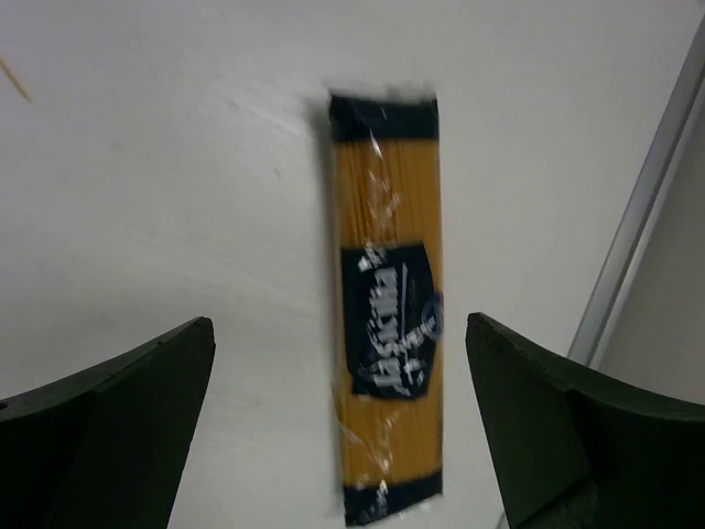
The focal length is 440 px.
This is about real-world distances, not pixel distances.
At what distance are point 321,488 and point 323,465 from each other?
18 millimetres

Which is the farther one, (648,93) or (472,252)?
(648,93)

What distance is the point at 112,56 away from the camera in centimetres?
22.7

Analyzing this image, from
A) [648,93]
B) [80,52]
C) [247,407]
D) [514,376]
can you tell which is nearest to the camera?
[514,376]

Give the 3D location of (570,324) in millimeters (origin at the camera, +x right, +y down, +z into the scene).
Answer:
(186, 49, 373)

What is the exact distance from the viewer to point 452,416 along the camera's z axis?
0.340 meters

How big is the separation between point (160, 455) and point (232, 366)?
169mm

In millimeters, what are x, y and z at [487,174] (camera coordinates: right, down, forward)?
(98, -69, 321)

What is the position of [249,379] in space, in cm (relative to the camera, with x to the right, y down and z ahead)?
(-6.7, 7.2, 27.8)

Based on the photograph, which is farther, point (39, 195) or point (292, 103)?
point (292, 103)

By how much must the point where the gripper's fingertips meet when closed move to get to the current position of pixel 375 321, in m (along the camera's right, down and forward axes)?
(0.018, 0.014, 0.119)

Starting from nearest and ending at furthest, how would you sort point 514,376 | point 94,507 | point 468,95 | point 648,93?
point 94,507 → point 514,376 → point 468,95 → point 648,93

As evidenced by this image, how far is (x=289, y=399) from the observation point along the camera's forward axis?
0.290 meters

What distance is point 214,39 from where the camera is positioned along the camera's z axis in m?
0.243

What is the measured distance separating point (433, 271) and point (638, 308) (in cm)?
26.6

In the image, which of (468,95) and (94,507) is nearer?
(94,507)

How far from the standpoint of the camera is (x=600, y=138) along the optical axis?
1.171 ft

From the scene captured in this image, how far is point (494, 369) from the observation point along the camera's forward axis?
0.389ft

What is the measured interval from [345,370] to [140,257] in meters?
0.140

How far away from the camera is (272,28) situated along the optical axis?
254mm

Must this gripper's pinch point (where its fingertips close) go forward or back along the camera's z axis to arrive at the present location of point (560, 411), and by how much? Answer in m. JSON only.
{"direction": "back", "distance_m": 0.068}

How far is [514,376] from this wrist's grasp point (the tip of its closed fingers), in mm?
63

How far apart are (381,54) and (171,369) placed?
242mm

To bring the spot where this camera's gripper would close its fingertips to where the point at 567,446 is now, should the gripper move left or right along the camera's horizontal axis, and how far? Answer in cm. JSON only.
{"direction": "right", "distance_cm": 4.4}

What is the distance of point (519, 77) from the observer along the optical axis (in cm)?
32.0

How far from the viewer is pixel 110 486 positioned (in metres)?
0.086

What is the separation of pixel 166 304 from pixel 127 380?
0.567ft
